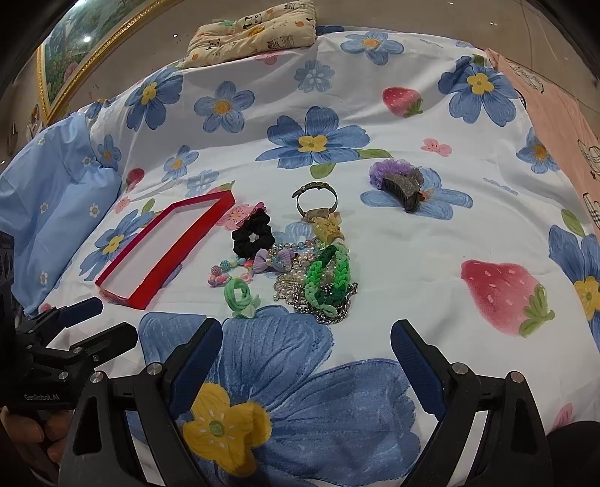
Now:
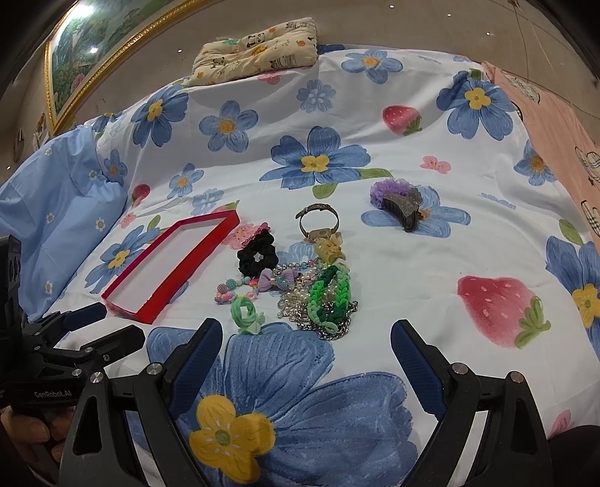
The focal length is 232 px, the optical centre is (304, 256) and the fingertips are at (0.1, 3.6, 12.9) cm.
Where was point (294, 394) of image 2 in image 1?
[291, 382]
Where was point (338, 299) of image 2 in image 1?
[337, 280]
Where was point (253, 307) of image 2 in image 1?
[247, 289]
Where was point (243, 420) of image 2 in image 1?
[238, 410]
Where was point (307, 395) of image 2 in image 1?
[305, 383]
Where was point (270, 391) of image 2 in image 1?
[265, 379]
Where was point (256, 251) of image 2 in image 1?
[251, 231]
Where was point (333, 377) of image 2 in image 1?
[333, 364]
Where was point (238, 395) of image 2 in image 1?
[232, 383]
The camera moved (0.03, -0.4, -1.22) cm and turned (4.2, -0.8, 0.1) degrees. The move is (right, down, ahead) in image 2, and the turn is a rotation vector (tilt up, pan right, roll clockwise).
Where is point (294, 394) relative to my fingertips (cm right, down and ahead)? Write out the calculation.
Match in image 1: (291, 382)
Lens distortion: too large to triangulate
Depth ≈ 15.4 cm
Right of the camera ≈ -0.8 cm
Down from the camera ≈ 10.5 cm
From the fingertips = (right, down, depth) - fingertips = (-0.8, 10.5, 15.4) - (0.1, 3.6, 12.9) = (-0.9, 6.9, 2.5) cm
Between the fingers? no
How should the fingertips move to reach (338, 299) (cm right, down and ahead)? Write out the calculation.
Match in image 1: (337, 280)
Lens distortion: small
With the camera's turn undone = (337, 280) rotated by (-4.2, 0.8, -0.1) degrees = (341, 297)
Shift in x = 341 - 338 = 3 px, too small to triangulate
Depth ≈ 22.7 cm
Right of the camera = (x - centre x) · depth / focal length = (338 - 304) · 22.7 / 232 = 3.3 cm
Down from the camera = (y - centre y) · depth / focal length = (299 - 256) · 22.7 / 232 = 4.2 cm
From the fingertips = (right, down, depth) - fingertips = (3.3, 4.2, 22.7) - (0.1, 3.6, 12.9) = (3.2, 0.6, 9.8) cm
Between the fingers? no
